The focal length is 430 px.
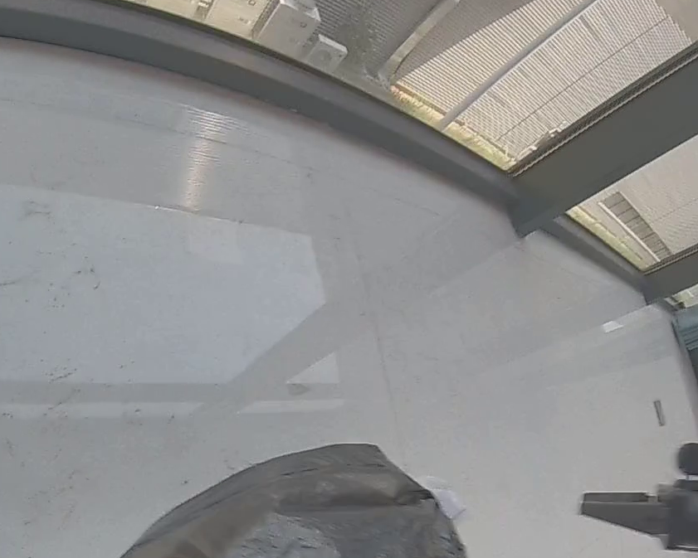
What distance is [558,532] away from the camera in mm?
783

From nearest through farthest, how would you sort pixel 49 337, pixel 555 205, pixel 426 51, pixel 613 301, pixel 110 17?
pixel 49 337, pixel 110 17, pixel 426 51, pixel 555 205, pixel 613 301

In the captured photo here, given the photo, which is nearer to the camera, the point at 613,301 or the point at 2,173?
the point at 2,173

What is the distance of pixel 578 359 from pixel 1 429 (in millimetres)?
1364

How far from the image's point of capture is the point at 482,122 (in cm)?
105.9

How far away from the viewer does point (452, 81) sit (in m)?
0.93

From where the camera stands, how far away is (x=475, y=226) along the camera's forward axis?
1.17 meters

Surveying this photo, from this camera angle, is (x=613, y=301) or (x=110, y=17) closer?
(x=110, y=17)

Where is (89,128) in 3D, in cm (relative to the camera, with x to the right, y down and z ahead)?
(-37.5, -24.1, 58.1)

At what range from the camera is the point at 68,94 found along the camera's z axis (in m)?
0.59

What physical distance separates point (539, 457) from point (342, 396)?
544mm

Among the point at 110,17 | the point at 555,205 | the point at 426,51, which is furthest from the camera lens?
the point at 555,205

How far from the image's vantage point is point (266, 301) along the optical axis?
61.7 centimetres

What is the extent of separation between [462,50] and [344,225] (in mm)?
448

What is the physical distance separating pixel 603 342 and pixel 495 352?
76.4cm

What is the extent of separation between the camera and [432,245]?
3.222ft

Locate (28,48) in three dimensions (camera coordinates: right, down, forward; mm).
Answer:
(-502, -407, 579)

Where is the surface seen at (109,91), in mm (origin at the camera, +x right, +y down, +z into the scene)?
(-375, -320, 635)

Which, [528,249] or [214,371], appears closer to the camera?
[214,371]

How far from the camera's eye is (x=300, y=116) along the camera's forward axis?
0.89 m

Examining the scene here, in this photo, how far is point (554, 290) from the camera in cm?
131.8

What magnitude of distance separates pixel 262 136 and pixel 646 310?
2191 millimetres

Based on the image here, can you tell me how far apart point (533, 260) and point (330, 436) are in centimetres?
101.3
